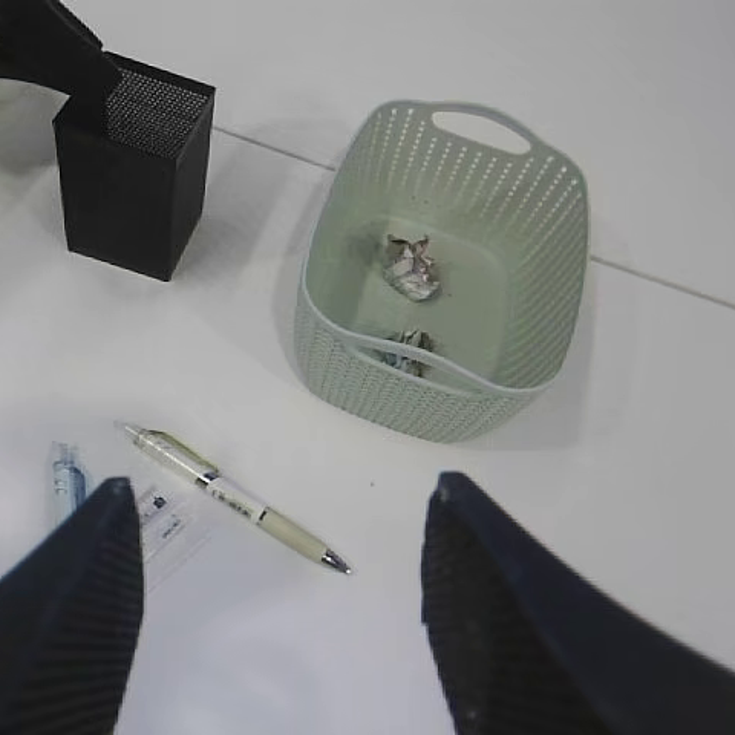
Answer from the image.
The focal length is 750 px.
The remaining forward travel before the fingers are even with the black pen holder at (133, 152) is 32.2 cm.
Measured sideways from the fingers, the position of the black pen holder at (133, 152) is 7.4 cm left.
